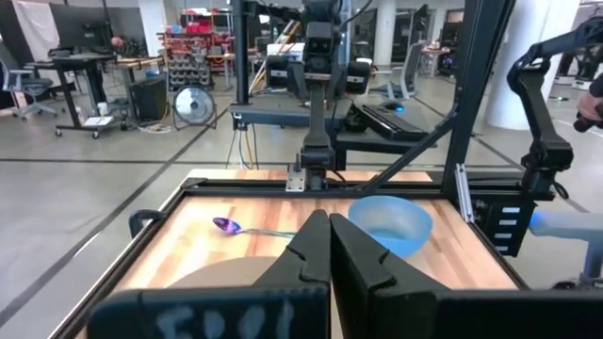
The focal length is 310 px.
Input: From the camera, how far is the spot at pixel (45, 318)?
Output: Along the camera's viewing axis, the spot at pixel (45, 318) is 120.8cm out.
Input: I need to know which is nearer the camera, the spot at pixel (147, 272) or the spoon @ (237, 229).
Output: Of the spot at pixel (147, 272) and the spoon @ (237, 229), the lower depth value goes to the spot at pixel (147, 272).
Input: camera to the spot at pixel (462, 171) distance pls
Output: Measured from the camera, the spot at pixel (462, 171) is 74.3cm away.
Input: Tell me how far into the scene the spot at pixel (142, 44) sits, measured from the camera.
Output: The spot at pixel (142, 44) sits 366.0cm from the camera.
Input: How far away does the spot at pixel (9, 199) sit from the point where this was shot?
Output: The spot at pixel (9, 199) sits 195.4cm from the camera.
